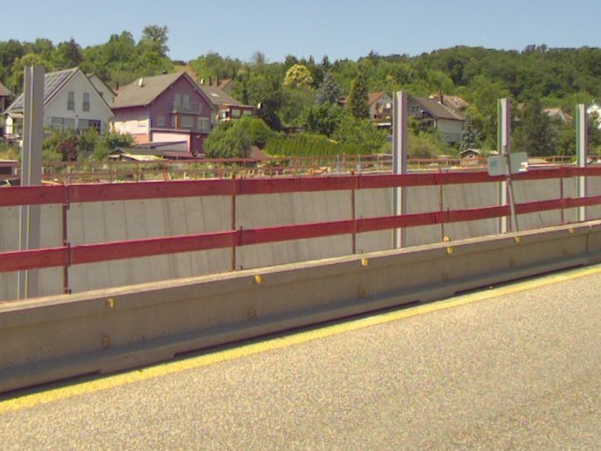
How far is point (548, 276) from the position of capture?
10649 mm

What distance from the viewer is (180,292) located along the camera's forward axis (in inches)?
1688

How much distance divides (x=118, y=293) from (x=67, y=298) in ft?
9.55

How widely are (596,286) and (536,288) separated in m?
0.76

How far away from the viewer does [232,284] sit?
44.4m

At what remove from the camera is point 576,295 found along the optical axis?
30.7ft

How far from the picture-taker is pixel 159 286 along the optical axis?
42.2 metres

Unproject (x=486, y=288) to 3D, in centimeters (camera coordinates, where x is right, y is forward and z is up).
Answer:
(183, 954, -60)

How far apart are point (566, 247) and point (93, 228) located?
30.9 meters

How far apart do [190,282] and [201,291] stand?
0.82 metres

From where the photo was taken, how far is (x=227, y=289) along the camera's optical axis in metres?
44.1

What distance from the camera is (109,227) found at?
1590 inches

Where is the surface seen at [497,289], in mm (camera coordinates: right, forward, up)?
(1940, 9538, -604)

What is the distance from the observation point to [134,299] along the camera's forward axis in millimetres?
39843

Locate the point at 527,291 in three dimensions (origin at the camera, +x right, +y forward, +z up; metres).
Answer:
(2.21, 9.50, -0.62)

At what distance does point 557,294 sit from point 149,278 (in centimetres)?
3391

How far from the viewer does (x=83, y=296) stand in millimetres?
38616
